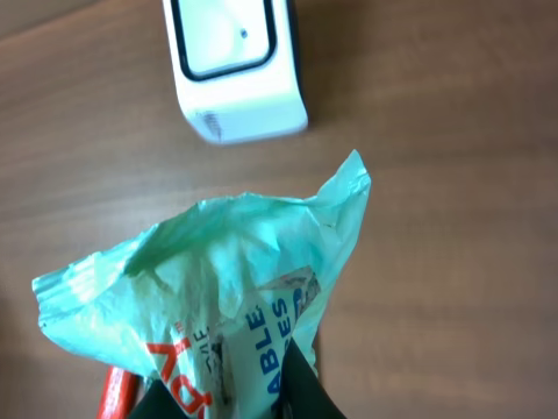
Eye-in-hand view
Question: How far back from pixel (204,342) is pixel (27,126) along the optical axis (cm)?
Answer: The gap is 34.0 cm.

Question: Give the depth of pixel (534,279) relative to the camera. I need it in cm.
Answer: Its depth is about 24.7 cm.

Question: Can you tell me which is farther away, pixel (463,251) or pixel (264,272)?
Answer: Probably pixel (463,251).

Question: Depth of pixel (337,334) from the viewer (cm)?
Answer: I'd estimate 27.2 cm.

